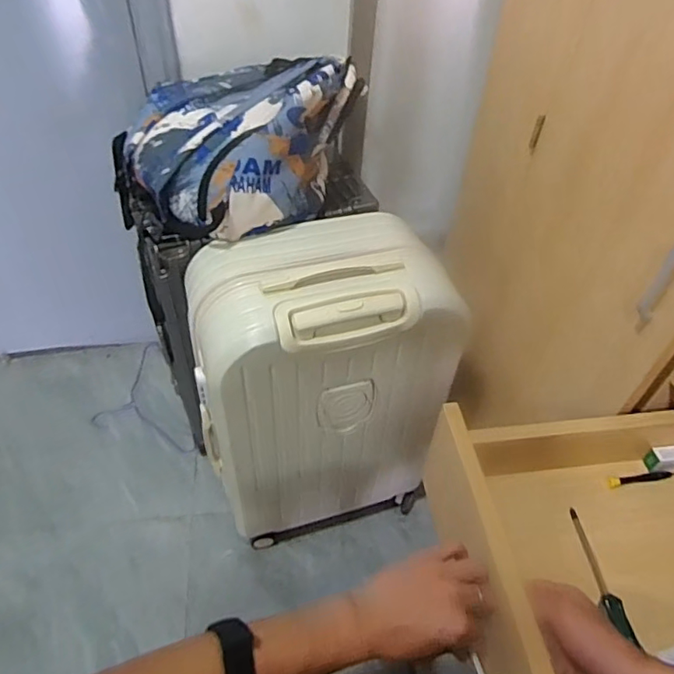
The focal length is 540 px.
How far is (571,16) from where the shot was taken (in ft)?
2.33

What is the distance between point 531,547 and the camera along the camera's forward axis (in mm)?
587

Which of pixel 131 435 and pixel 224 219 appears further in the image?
pixel 131 435

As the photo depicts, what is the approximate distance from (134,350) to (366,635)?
4.166 feet

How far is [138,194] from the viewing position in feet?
3.11

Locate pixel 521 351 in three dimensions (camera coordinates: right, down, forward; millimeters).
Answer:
(311, 24, 914)

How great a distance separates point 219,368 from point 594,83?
604mm

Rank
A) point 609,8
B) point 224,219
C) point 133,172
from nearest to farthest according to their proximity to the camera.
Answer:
1. point 609,8
2. point 224,219
3. point 133,172

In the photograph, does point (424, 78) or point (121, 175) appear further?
point (424, 78)

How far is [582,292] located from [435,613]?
0.47 m

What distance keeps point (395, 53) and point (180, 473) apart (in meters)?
1.04

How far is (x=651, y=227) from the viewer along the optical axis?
22.96 inches

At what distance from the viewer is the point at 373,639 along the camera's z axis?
1.369 feet

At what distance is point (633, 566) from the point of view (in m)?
0.58

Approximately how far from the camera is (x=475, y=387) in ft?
3.61

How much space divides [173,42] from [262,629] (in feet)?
3.31

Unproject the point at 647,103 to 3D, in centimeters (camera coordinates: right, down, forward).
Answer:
(33.4, -25.1, 58.3)

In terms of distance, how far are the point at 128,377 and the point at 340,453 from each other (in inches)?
30.39

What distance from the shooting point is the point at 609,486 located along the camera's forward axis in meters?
0.65

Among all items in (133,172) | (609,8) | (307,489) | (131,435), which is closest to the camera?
(609,8)

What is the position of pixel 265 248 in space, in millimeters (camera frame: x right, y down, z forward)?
(-110, -136, 837)

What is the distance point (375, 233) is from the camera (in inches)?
33.97

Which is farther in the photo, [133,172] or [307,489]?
[307,489]
